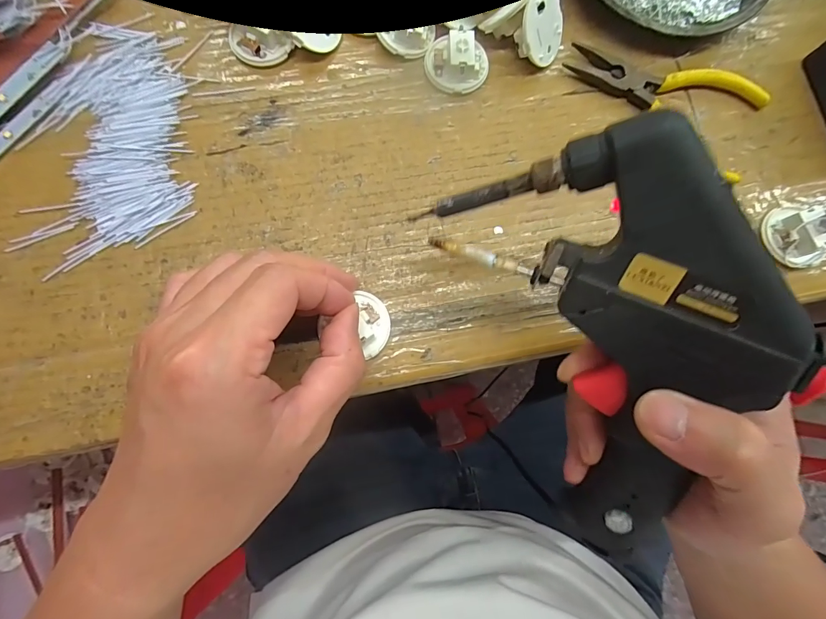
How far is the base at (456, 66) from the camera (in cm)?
23.4
